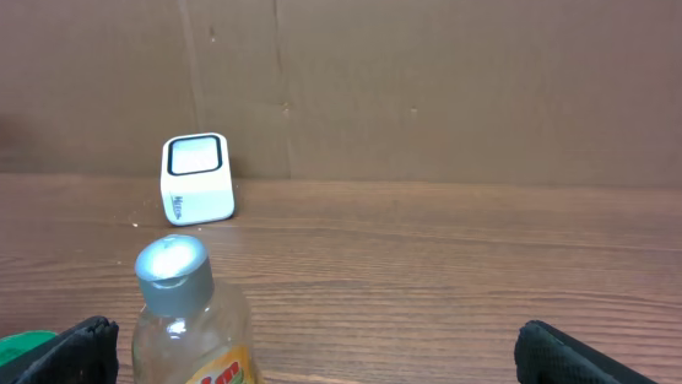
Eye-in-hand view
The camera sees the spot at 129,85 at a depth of 626 millimetres.
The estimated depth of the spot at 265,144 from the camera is 636 millimetres.
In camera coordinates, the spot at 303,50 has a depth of 567 millimetres.
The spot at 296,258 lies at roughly 447 millimetres from the camera.
